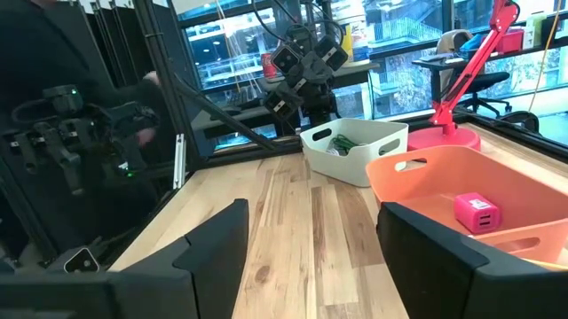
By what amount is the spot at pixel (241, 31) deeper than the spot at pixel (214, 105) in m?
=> 2.59
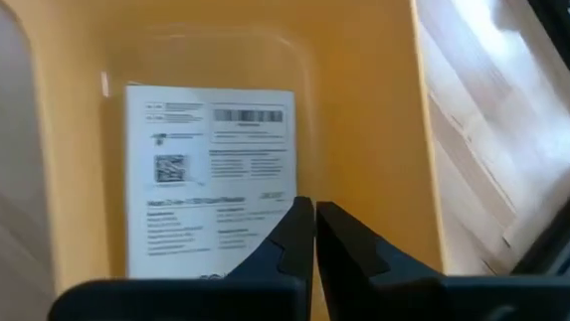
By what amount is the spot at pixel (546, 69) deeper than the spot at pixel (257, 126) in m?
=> 0.09
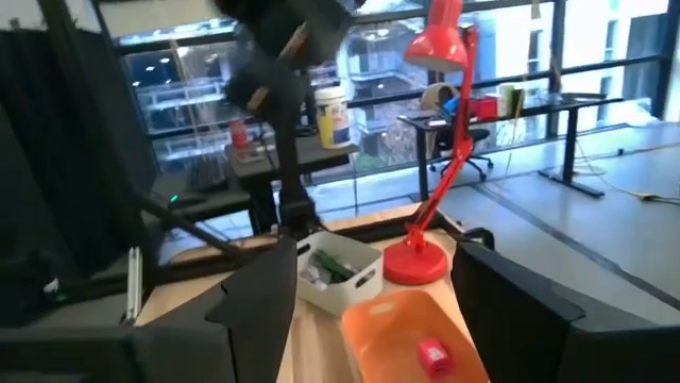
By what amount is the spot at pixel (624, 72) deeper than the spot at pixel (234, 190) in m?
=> 3.03
